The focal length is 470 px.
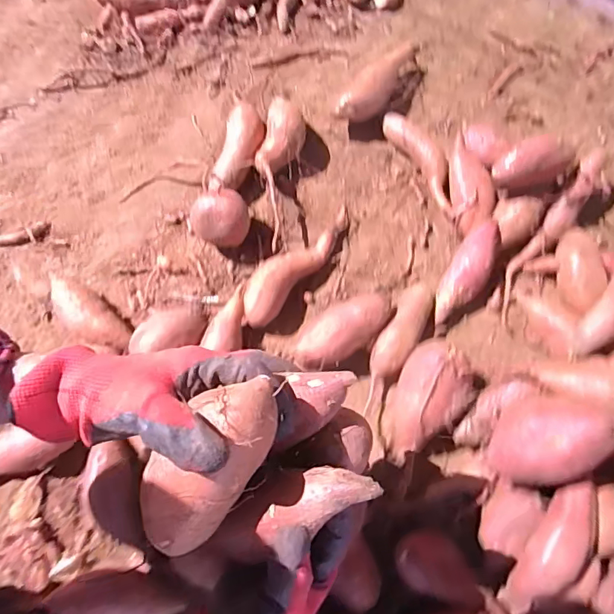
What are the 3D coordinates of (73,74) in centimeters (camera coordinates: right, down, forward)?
(-34.1, -34.0, 68.7)

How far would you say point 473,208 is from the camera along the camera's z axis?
59.9 cm

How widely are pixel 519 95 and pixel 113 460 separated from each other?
2.387 ft

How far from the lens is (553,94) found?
69.6 centimetres

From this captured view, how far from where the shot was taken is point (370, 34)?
726 millimetres

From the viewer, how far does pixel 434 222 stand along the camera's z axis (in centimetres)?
64.3

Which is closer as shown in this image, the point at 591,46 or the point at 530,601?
the point at 530,601

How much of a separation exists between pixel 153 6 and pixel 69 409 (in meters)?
0.652

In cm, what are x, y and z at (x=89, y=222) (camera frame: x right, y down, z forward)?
(-29.3, -11.4, 63.3)

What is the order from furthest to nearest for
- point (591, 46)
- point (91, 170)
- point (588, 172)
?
1. point (591, 46)
2. point (91, 170)
3. point (588, 172)

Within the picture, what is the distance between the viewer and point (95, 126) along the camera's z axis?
675 mm

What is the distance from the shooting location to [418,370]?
518 mm

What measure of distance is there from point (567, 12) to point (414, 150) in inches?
14.85

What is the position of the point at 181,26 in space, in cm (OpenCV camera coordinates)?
(-18.9, -42.4, 71.1)

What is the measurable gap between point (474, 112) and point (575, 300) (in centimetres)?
31.2

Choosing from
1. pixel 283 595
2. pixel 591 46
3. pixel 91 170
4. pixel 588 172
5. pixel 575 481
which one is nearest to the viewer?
pixel 283 595

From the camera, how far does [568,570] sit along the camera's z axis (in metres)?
0.438

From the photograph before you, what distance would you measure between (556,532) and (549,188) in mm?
413

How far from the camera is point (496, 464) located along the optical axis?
1.570 feet

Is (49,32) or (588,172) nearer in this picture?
(588,172)

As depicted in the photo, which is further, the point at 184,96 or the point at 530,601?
the point at 184,96

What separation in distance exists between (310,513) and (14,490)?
41.9 centimetres

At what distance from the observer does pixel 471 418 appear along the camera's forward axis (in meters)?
0.519
